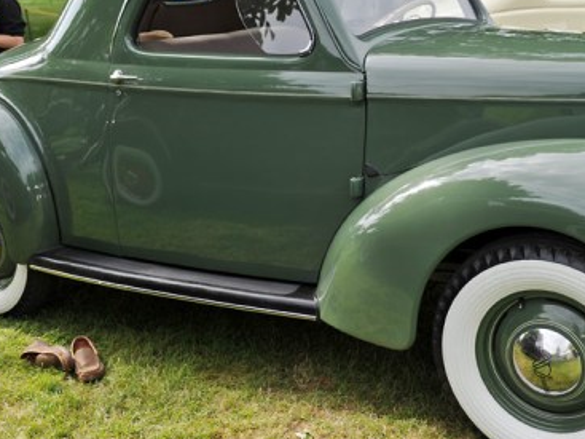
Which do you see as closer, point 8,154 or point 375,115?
point 375,115

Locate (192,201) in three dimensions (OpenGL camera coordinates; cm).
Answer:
(-41, 8, -361)

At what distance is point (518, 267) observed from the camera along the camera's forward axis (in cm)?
277

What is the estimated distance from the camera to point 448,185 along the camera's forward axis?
2.88 meters

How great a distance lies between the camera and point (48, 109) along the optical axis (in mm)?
3940

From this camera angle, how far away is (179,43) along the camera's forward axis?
3.78m

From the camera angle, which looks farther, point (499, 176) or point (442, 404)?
point (442, 404)

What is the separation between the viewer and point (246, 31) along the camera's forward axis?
11.8 ft

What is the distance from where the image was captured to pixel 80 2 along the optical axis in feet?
12.7

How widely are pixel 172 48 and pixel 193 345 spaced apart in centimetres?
134

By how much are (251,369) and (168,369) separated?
1.15 ft

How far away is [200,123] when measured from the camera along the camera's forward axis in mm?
3513

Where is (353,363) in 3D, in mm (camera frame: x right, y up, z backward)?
(269, -627, -3781)

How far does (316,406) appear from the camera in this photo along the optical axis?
11.4 feet

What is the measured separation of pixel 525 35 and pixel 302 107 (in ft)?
3.35

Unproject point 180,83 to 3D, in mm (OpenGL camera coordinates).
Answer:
(-452, 553, -3510)

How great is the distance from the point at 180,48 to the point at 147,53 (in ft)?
0.48

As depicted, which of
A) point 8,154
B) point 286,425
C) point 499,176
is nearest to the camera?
point 499,176

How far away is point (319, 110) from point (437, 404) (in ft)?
4.10

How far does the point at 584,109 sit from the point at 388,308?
1004mm

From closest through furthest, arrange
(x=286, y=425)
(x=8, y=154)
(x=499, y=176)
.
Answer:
(x=499, y=176), (x=286, y=425), (x=8, y=154)

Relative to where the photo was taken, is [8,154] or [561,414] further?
[8,154]

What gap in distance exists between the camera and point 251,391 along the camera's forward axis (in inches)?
142
